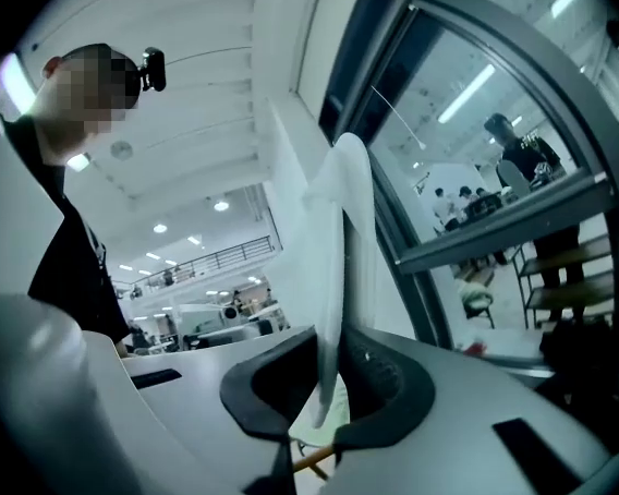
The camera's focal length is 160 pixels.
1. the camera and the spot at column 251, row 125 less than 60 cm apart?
no
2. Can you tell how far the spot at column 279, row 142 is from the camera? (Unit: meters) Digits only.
1.11
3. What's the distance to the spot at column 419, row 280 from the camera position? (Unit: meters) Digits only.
0.76
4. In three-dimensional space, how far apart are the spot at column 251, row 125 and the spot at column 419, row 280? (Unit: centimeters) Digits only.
212
